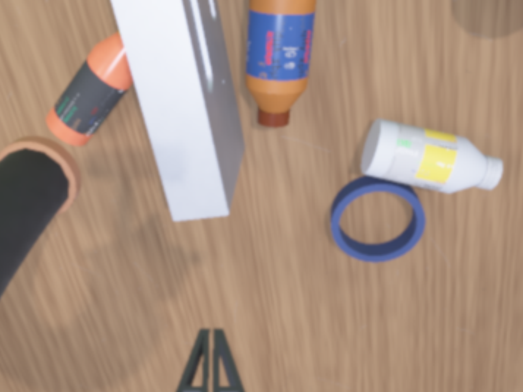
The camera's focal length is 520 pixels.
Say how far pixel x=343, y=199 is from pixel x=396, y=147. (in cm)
8 centimetres.

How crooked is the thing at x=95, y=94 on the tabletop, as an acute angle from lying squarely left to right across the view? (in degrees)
48°.

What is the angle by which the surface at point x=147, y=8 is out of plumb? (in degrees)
90°.

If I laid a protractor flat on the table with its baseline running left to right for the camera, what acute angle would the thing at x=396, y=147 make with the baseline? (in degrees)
13°.

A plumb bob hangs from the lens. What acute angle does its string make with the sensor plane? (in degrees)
62°.

